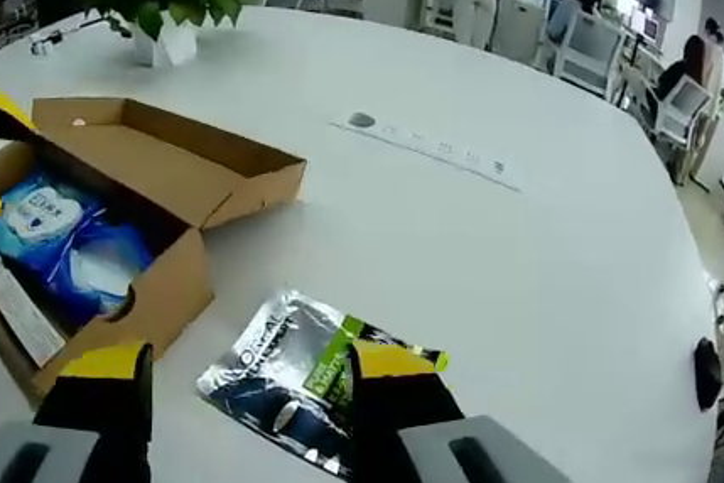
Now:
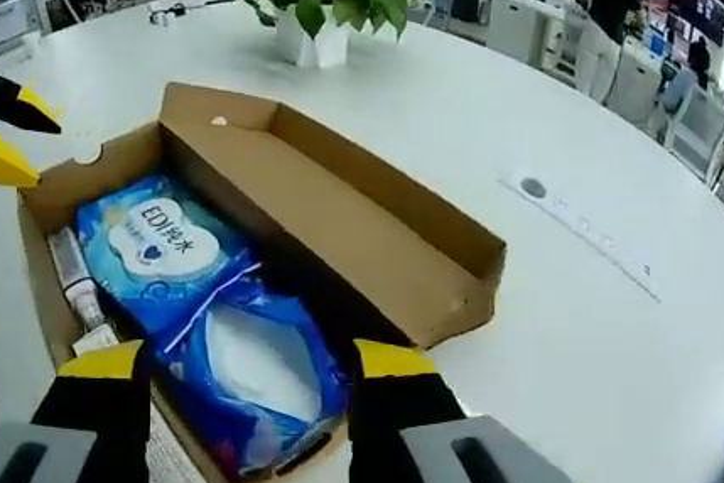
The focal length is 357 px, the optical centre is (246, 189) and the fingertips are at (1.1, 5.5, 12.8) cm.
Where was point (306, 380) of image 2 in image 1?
[131, 270]
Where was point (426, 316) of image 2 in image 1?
[210, 212]
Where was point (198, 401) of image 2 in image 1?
[64, 302]
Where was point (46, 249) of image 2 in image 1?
out of view
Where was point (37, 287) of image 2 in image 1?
out of view
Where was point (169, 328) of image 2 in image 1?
[49, 265]
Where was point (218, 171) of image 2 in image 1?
[76, 157]
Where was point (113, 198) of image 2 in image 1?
[9, 195]
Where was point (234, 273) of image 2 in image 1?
[87, 218]
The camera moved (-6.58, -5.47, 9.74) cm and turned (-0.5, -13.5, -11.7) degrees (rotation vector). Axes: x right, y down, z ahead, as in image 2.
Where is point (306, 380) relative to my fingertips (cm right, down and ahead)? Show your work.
In image 1: (131, 270)
Lens distortion: too large to triangulate
Estimated depth ~ 17.2 cm
Right of the camera ~ 3.2 cm
Down from the camera ~ 10.4 cm
From the fingertips = (right, down, depth) - fingertips = (3.2, 10.4, 17.2) - (1.1, 5.5, 12.8) = (2.1, 4.9, 4.4) cm
Between the fingers? no
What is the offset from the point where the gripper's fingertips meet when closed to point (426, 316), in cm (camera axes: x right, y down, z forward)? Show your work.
In image 1: (210, 212)
Lens distortion: too large to triangulate
Estimated depth ~ 17.2 cm
Right of the camera ~ 10.0 cm
Down from the camera ~ 7.1 cm
From the fingertips = (right, down, depth) - fingertips = (10.0, 7.1, 17.2) - (1.1, 5.5, 12.8) = (8.9, 1.6, 4.4) cm
Between the fingers? no
